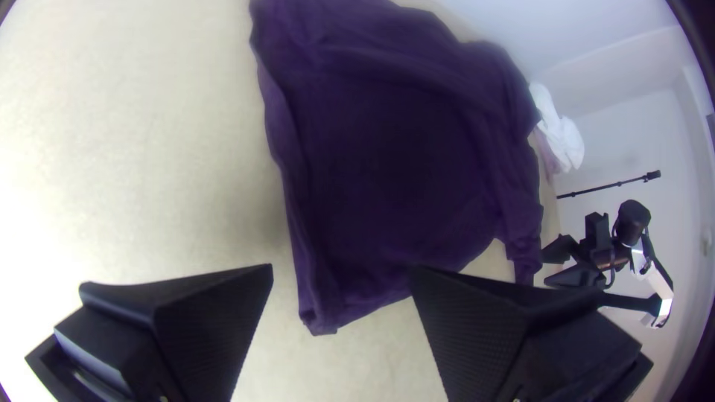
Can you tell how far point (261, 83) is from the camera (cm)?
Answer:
14.4 cm.
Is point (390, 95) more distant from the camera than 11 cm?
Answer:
Yep.
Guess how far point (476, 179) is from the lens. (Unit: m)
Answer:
0.246 m.
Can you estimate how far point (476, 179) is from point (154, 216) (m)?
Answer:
0.280 m.
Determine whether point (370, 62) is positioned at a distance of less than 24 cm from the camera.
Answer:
Yep.
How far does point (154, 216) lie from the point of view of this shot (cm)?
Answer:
10.6 cm.
